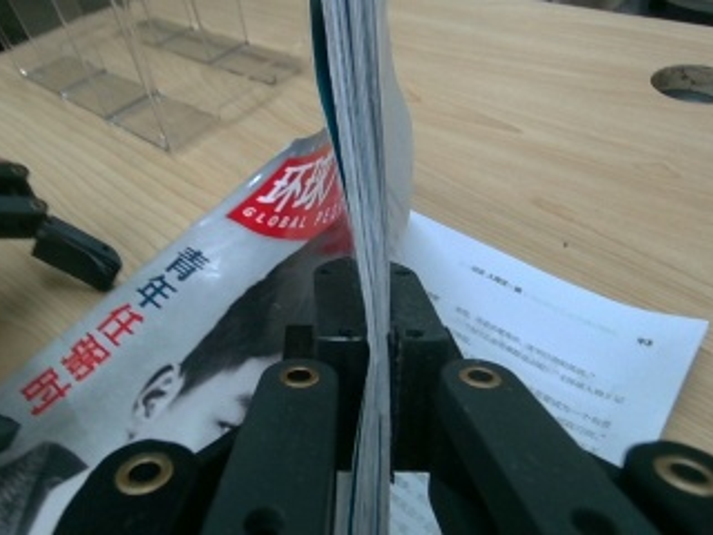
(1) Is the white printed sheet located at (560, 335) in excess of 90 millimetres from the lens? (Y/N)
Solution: Y
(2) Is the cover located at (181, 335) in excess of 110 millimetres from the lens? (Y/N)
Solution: Y
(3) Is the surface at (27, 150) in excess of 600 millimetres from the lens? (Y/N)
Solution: N
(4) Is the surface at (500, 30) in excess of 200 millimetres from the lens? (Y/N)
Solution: Y
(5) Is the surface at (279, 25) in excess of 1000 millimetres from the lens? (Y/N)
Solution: N
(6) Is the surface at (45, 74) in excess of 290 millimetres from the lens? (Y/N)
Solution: Y
